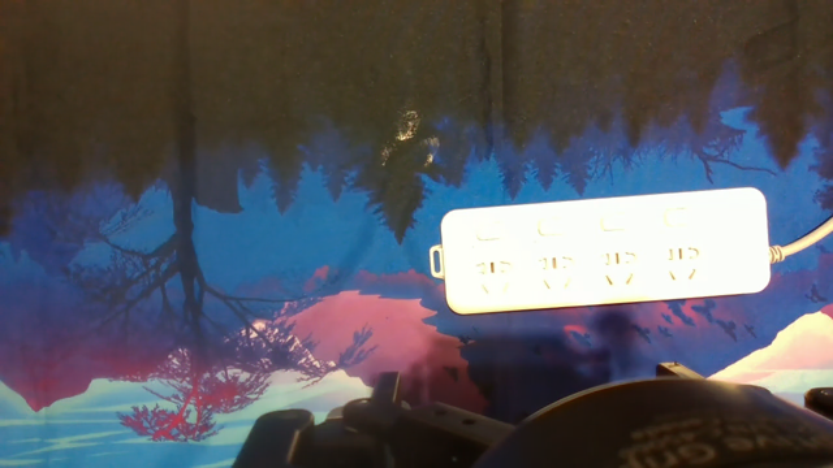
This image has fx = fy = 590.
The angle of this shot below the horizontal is 88°.
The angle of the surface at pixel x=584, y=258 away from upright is 87°.
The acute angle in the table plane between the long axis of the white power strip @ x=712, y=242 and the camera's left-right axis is 4°.
